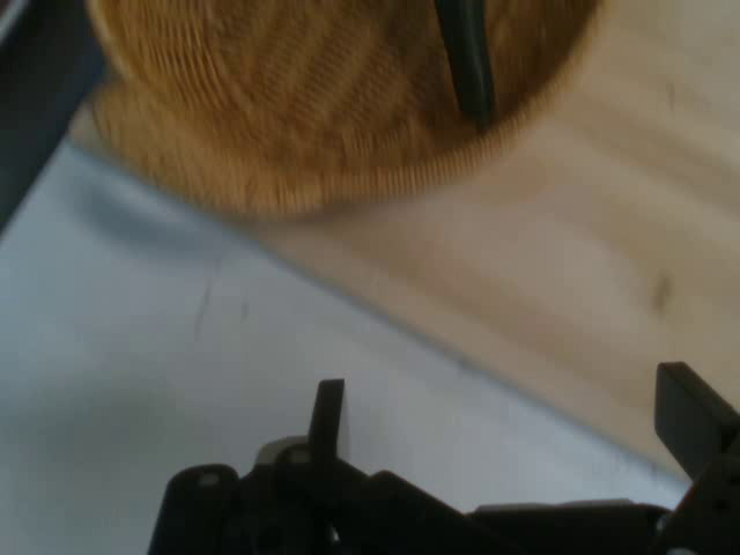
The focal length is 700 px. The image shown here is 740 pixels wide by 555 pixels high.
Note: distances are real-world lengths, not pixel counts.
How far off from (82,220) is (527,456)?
0.892ft

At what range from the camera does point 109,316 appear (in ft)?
1.243

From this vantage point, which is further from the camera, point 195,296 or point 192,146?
point 195,296

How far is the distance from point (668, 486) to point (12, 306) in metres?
0.359

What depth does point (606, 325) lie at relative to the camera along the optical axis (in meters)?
0.380

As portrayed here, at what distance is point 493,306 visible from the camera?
38.1 centimetres

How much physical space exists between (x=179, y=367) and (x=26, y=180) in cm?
13.5

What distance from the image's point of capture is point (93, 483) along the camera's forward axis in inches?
14.30

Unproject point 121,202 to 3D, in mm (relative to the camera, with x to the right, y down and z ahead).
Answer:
(-138, -41, 390)

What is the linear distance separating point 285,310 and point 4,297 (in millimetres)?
151

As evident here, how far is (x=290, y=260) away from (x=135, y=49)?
13.2cm

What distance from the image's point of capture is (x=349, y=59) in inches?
15.91

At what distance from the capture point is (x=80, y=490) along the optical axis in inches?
14.27

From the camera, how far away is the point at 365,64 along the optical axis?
40.4cm

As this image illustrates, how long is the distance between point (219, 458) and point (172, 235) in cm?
12.3

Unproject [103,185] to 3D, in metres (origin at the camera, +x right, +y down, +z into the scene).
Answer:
(-0.148, -0.051, 0.391)

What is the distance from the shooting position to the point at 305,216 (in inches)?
15.30

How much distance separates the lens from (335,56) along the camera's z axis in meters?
0.405

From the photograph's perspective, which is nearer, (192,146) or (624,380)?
(192,146)

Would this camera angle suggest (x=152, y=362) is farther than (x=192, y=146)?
Yes

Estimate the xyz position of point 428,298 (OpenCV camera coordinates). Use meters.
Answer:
(0.031, 0.012, 0.381)
